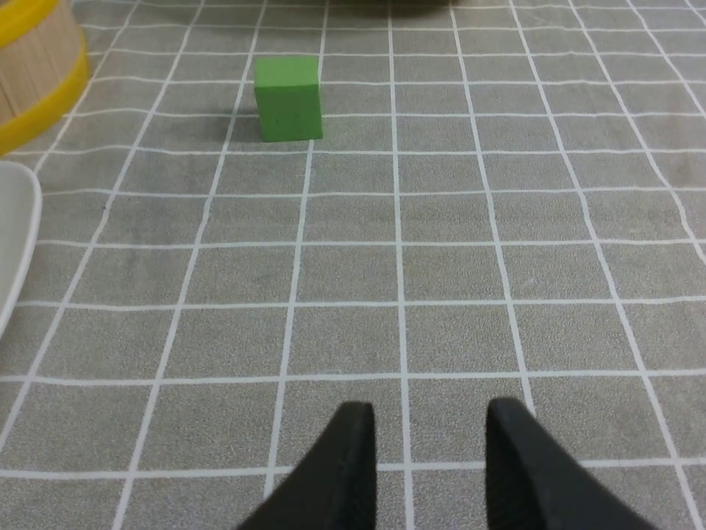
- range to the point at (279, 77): 37.7cm
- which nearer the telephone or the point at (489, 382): not in the image
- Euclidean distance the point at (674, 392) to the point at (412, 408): 10.2cm
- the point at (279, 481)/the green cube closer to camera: the point at (279, 481)
